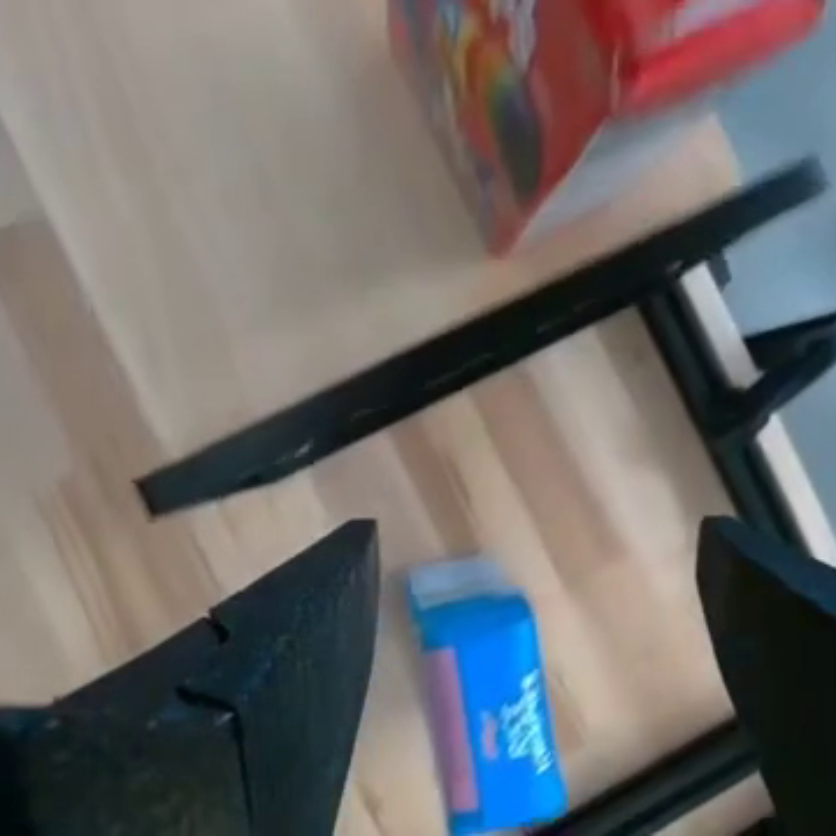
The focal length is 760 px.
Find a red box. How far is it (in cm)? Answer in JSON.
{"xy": [563, 82], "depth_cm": 12.7}
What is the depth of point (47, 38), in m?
0.215
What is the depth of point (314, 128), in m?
0.224
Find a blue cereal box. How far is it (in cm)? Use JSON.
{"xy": [470, 607], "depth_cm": 26.1}
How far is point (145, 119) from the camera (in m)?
0.218
